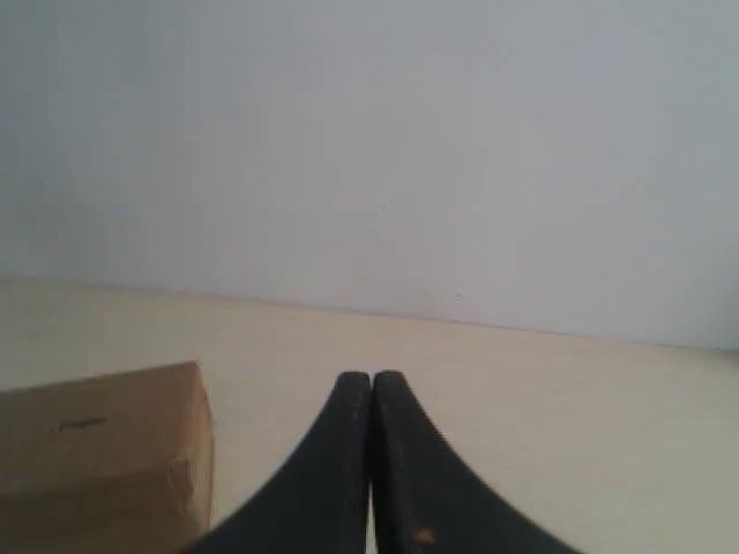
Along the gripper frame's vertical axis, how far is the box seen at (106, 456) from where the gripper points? 20.5 centimeters down
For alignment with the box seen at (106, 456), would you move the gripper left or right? Left
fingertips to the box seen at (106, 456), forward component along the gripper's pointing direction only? 23.5 centimeters
